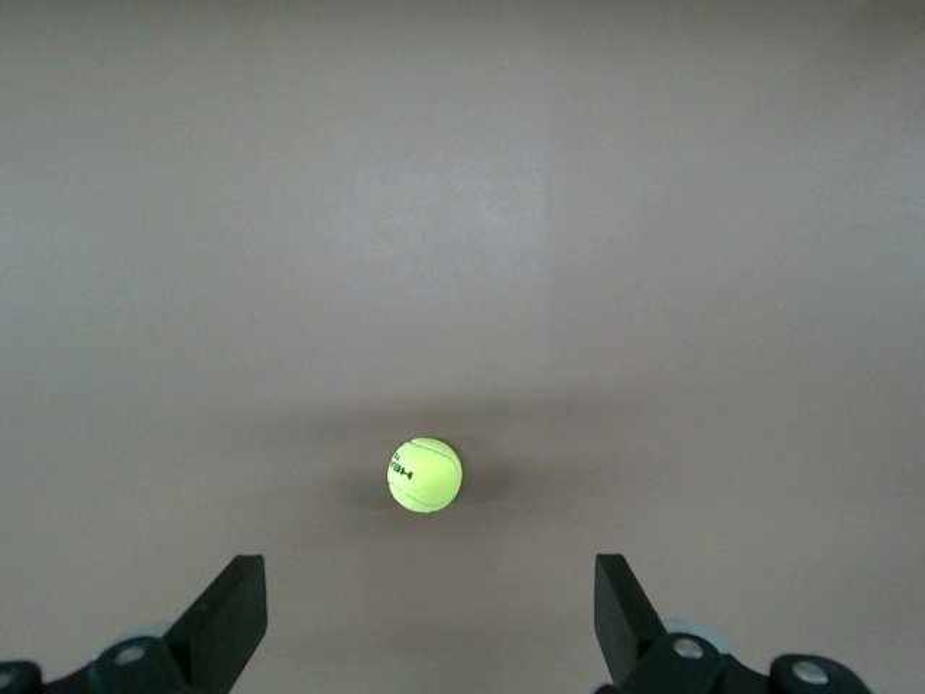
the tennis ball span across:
0.064m
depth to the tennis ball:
0.474m
